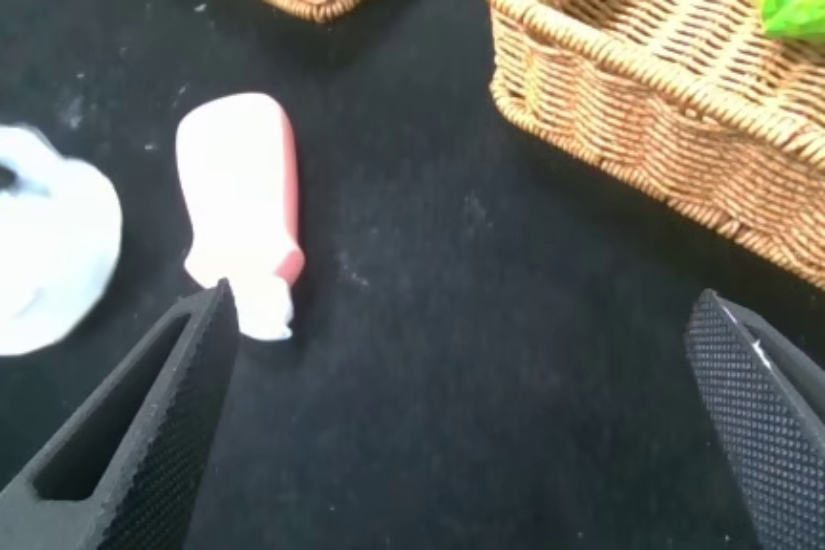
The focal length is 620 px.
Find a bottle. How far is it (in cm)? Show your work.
Position in the image: (235, 132)
Edges: (192, 222), (297, 214)
Apparent size = sqrt((297 - 192)**2 + (222 - 214)**2) = 105 px
True size ~ 4.8 cm
Depth = focal length * true size / apparent size = 620 * 4.8 / 105 = 28.3 cm
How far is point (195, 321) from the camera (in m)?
0.11
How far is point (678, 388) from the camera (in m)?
0.23
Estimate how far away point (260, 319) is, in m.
0.26
